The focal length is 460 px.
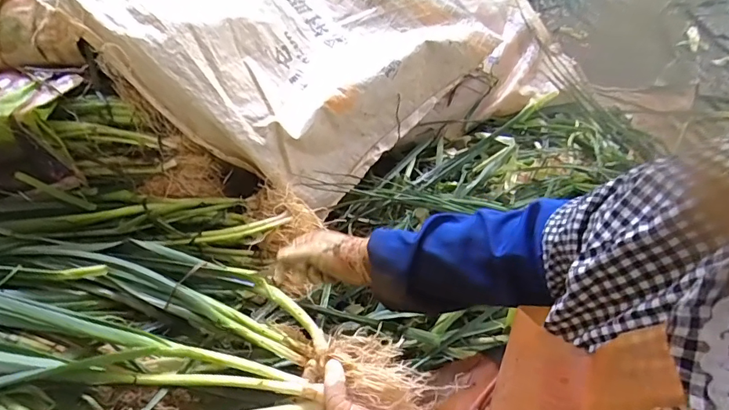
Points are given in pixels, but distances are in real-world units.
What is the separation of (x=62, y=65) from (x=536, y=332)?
2.466 feet

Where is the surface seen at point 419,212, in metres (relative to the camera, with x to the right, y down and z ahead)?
(0.097, 0.013, 0.815)

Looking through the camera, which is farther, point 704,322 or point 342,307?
point 342,307

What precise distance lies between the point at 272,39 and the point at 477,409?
2.137 feet

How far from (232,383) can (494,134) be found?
72.2 centimetres

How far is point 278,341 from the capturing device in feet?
1.634

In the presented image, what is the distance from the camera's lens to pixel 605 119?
1108 millimetres

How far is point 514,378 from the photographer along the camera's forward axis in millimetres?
337

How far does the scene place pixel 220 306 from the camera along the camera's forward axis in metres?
0.540

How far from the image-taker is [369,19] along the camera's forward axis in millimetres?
891

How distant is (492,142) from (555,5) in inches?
27.66

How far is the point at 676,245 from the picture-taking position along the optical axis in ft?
0.794

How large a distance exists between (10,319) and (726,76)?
166.4 centimetres

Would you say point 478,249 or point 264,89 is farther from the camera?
point 264,89

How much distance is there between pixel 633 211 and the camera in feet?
0.861

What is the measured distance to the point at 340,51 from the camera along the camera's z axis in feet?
2.867

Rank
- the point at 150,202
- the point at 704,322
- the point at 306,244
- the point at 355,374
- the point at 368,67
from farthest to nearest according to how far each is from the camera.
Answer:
the point at 368,67, the point at 150,202, the point at 306,244, the point at 355,374, the point at 704,322

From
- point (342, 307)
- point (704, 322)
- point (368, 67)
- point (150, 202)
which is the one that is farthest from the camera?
point (368, 67)

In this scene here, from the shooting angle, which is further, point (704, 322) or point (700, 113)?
point (700, 113)

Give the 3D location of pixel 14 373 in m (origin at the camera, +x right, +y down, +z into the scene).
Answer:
(-0.348, 0.168, 0.470)

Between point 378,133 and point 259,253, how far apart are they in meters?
0.316

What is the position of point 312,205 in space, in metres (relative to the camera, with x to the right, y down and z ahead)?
(-0.087, 0.001, 0.768)

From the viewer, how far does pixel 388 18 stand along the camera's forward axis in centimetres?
90.1
